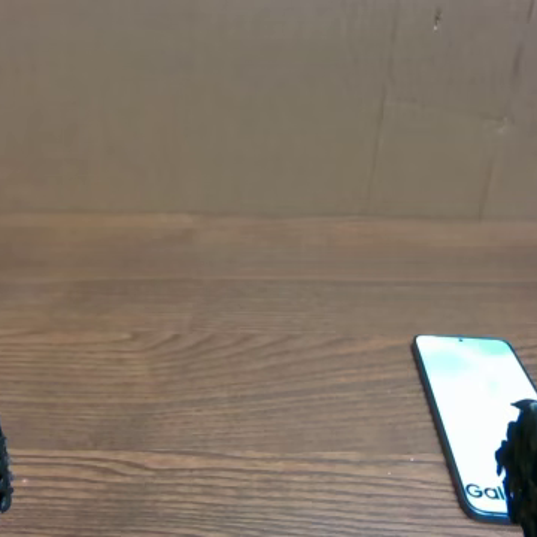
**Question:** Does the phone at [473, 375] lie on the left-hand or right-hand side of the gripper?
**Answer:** right

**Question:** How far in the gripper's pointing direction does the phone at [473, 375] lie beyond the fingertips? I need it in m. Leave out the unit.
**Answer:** 0.207

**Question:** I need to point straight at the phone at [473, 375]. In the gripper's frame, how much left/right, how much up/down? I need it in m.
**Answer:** right 0.167, then down 0.148

